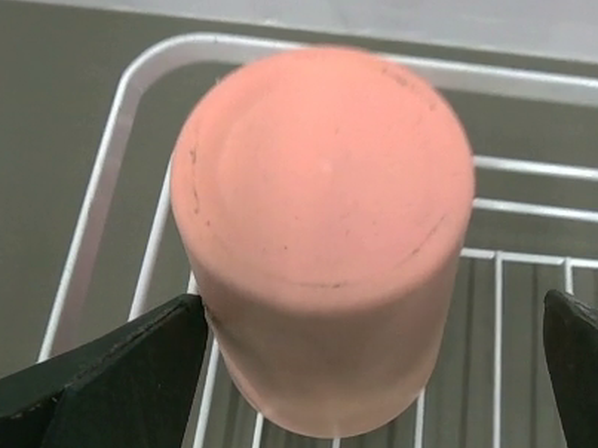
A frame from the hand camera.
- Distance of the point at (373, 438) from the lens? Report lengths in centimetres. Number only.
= 22.9
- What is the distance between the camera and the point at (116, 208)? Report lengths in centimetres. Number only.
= 27.5
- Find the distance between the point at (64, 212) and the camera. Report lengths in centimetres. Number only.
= 27.6
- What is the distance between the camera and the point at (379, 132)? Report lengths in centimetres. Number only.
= 11.3
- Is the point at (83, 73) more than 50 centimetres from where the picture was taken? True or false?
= false
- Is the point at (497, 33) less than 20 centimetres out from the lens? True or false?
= false
